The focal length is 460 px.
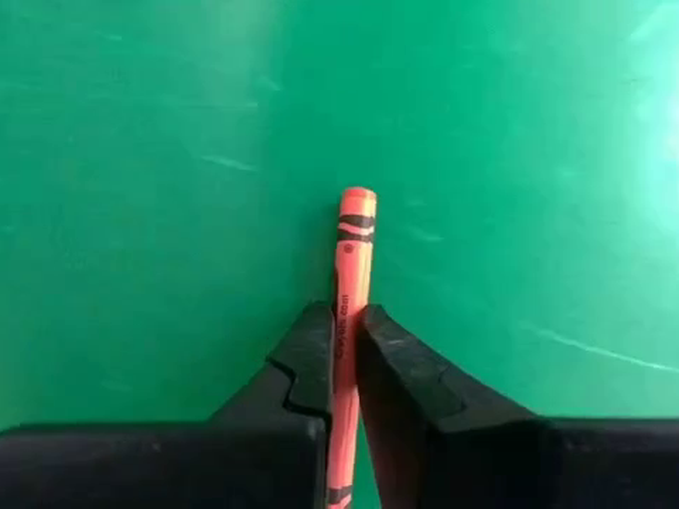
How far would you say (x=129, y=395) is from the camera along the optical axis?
0.319 ft

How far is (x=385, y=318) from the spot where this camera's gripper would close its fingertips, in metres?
0.015

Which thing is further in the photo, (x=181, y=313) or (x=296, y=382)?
(x=181, y=313)

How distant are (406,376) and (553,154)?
3.54 inches

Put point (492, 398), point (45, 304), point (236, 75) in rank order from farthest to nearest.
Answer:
point (236, 75)
point (45, 304)
point (492, 398)

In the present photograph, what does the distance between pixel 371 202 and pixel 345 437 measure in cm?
5.2

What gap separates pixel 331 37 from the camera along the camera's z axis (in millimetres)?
126

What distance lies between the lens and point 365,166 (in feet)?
0.392

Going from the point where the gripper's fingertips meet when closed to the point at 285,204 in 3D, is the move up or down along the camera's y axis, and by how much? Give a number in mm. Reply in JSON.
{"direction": "up", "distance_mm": 30}

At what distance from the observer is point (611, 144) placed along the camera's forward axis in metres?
0.136

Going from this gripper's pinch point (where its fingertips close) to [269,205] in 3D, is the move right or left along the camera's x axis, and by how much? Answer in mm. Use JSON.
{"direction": "left", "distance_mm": 21}

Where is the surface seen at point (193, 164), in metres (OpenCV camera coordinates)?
(-0.036, -0.022, 0.111)

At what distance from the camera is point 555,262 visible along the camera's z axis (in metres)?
0.124

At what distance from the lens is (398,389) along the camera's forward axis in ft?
0.239

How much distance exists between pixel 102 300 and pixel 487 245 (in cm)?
9.5

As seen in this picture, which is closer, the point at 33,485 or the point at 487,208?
the point at 33,485

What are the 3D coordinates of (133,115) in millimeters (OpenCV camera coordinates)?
(-51, -35, 111)

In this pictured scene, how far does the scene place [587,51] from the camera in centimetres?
14.2

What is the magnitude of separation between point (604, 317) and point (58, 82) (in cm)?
15.1

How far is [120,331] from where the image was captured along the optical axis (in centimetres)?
10.0

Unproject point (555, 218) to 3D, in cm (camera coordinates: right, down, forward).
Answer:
(5.8, -1.0, 12.7)

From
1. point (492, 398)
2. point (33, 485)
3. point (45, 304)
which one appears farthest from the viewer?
point (45, 304)

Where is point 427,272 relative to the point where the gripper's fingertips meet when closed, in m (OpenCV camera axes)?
(0.018, -0.013, 0.007)

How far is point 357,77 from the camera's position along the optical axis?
0.409 feet

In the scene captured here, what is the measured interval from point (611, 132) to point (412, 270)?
75mm

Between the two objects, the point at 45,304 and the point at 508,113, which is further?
the point at 508,113
